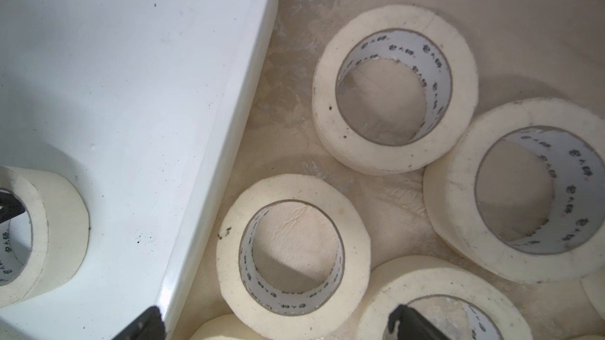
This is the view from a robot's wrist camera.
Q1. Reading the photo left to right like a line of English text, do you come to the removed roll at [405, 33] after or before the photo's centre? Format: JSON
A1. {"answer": "after"}

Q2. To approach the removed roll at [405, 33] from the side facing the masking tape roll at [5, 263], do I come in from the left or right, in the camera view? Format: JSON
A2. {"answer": "left"}

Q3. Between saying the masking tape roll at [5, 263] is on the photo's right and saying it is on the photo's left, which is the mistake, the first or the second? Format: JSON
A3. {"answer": "the first"}

